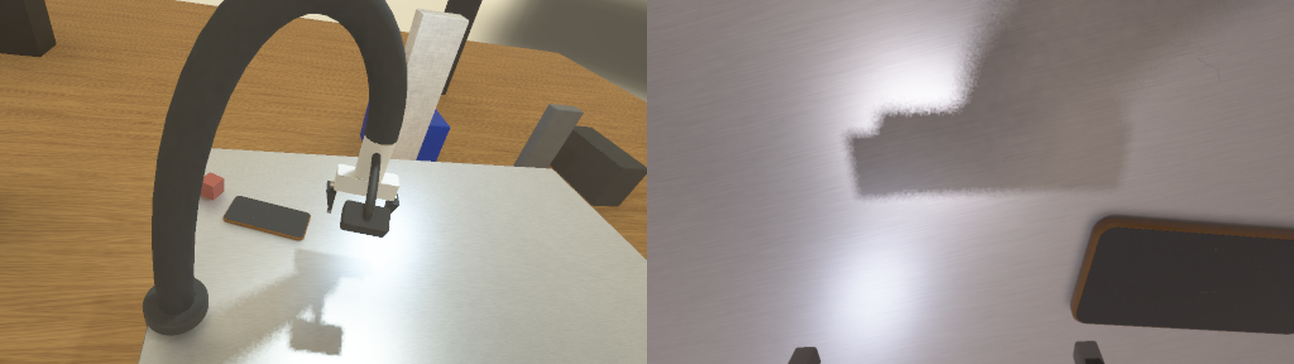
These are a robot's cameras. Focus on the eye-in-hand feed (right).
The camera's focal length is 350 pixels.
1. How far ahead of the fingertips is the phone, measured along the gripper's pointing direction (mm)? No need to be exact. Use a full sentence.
The gripper's remaining advance to be level with the phone is 80 mm.
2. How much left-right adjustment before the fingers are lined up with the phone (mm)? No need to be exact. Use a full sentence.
With respect to the gripper tips, the lateral displacement of the phone is 140 mm right.
